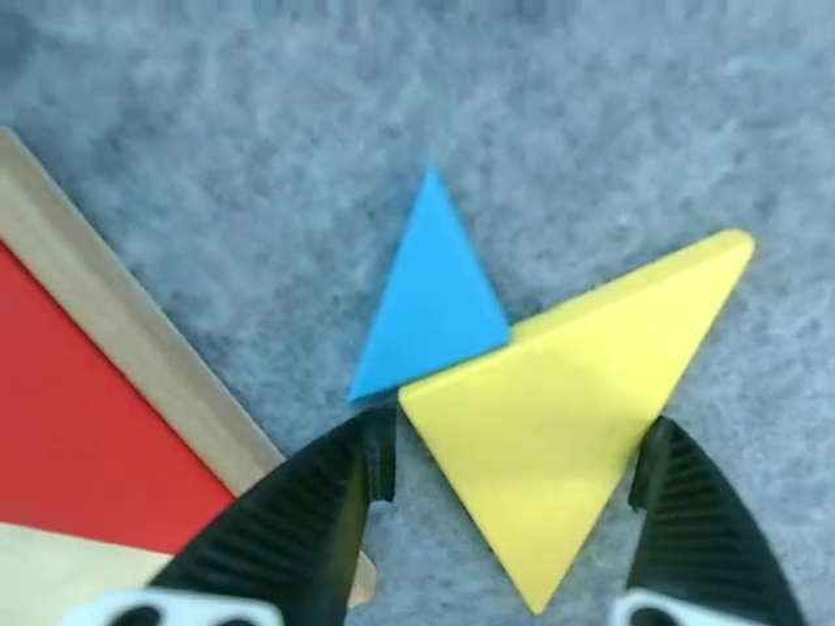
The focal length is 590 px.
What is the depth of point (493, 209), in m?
0.106
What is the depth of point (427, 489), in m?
0.132
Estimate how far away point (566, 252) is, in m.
0.109
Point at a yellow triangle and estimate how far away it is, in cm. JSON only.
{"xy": [562, 417], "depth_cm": 11.1}
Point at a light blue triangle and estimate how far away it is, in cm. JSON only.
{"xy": [431, 301], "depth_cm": 10.5}
